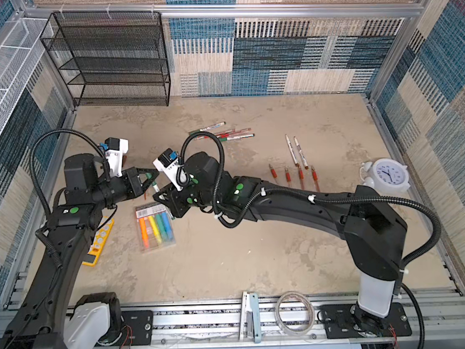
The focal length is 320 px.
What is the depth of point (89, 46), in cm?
106.6
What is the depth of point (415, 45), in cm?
100.7
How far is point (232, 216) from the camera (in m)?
0.623
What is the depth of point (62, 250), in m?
0.507
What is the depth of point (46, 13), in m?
0.933
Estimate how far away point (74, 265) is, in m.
0.514
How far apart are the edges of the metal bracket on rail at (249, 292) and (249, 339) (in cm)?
9.7
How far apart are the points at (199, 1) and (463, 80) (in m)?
0.749
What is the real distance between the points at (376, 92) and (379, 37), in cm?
24.0
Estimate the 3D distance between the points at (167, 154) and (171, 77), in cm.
53.1
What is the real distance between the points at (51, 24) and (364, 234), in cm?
95.7
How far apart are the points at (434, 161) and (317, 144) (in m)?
0.337
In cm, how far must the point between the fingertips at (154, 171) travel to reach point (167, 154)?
11.2
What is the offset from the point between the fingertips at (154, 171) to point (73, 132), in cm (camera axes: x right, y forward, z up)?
-15.3, -11.5, 9.8
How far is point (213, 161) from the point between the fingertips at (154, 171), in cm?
22.1
